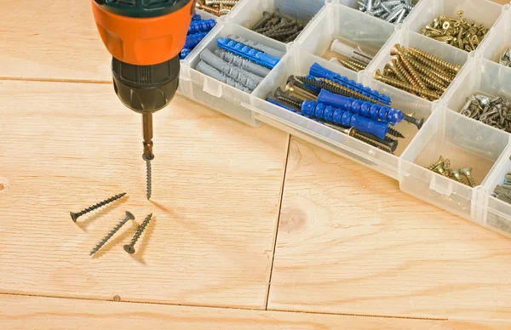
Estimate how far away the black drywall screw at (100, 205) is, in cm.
88.9
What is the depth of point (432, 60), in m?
0.960
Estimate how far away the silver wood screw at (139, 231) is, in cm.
87.2
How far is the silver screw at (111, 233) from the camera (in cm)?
87.7
